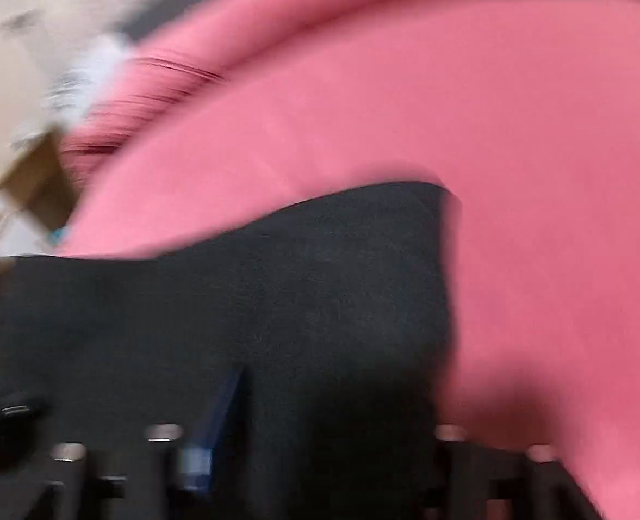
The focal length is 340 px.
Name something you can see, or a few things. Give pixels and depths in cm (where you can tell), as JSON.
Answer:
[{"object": "brown cardboard box", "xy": [26, 187], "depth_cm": 129.0}, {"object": "pants", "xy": [233, 313]}]

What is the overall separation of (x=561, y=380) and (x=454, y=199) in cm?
11.2

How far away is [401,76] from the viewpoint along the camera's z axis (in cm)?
30.3

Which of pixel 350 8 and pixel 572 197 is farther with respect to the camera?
pixel 350 8

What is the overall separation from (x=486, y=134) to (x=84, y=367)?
0.309 m

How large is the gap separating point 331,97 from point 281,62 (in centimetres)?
26.2

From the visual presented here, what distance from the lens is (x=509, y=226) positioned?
15.5 cm

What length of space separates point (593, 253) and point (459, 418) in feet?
0.337

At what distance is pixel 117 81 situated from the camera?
64.7 centimetres

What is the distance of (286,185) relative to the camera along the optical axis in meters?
0.255

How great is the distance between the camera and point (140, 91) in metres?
0.611

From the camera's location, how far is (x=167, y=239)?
28.7 cm

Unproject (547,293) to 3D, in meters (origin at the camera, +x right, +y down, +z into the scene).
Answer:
(0.102, 0.013, 0.127)

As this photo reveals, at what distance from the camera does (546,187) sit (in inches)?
6.20

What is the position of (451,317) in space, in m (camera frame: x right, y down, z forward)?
(0.058, 0.024, 0.138)

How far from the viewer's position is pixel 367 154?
0.237m

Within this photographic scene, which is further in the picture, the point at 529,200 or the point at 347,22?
the point at 347,22

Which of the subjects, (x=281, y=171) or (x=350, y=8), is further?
(x=350, y=8)
